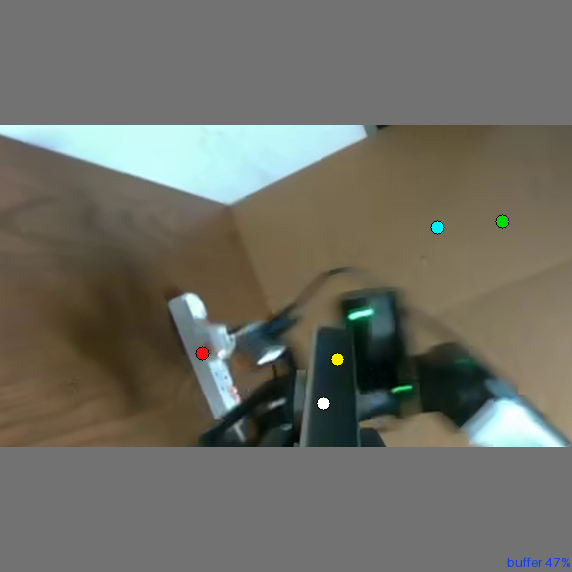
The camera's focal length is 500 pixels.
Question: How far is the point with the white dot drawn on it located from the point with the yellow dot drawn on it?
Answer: approx 1.3 centimetres

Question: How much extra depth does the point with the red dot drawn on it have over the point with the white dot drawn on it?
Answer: Looks like 63.8 centimetres.

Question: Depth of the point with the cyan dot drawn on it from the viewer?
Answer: Depth: 102.7 centimetres.

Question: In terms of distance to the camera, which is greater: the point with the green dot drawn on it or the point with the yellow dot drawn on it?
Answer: The point with the green dot drawn on it is the farther one.

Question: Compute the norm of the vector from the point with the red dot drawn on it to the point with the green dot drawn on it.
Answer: That's roughly 65.6 centimetres.

